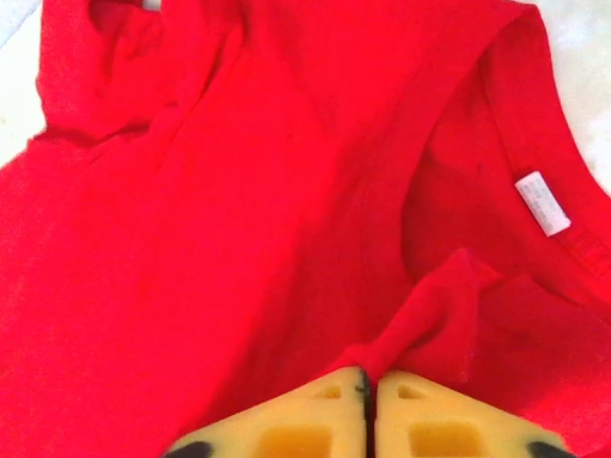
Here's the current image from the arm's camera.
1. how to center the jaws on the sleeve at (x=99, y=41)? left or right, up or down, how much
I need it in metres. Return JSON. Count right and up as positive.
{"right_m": -0.144, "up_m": 0.047}
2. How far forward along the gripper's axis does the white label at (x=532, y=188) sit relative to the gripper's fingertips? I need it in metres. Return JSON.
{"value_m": 0.106}
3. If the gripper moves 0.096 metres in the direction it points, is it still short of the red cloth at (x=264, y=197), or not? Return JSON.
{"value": true}
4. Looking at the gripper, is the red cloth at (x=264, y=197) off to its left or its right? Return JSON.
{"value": "left"}
